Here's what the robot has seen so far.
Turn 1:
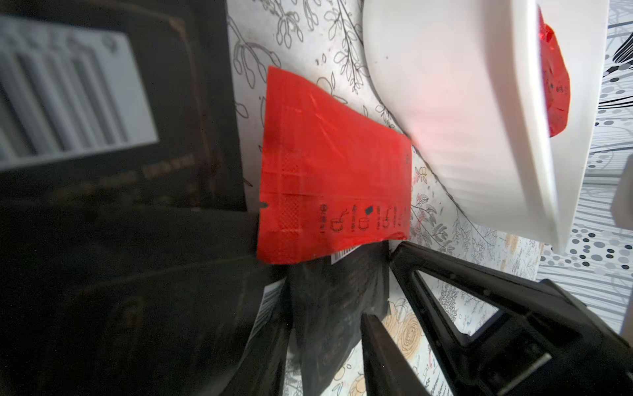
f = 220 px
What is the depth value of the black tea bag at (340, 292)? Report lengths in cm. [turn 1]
10.2 centimetres.
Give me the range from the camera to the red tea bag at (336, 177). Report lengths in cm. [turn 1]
The depth is 8.2 centimetres.
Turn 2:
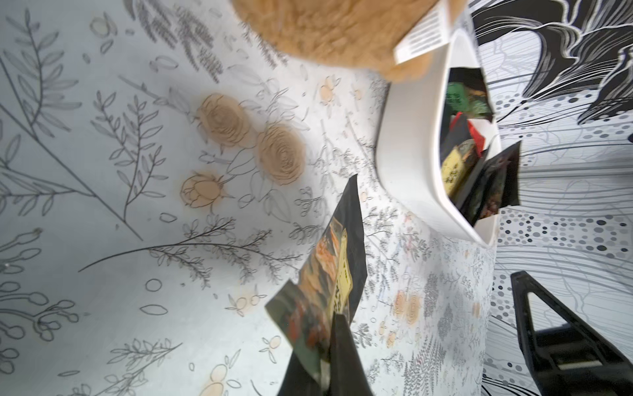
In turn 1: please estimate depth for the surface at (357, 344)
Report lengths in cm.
Close to 12.4 centimetres.
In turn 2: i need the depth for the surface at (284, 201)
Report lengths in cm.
I'd estimate 15.4 centimetres.
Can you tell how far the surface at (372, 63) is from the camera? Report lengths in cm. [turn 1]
Roughly 10.3 centimetres.
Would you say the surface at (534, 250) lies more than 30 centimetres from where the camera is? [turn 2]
yep
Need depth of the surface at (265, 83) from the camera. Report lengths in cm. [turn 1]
Maybe 8.2 centimetres.
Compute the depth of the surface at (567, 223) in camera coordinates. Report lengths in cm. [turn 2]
That's 64.0 centimetres.
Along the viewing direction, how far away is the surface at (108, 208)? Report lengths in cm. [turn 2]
Depth: 9.5 centimetres.
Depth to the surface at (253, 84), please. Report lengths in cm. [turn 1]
About 8.0 centimetres.
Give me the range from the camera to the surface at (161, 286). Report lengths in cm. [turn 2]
Roughly 10.8 centimetres from the viewpoint.
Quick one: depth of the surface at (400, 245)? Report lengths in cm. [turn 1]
13.3 centimetres, roughly.
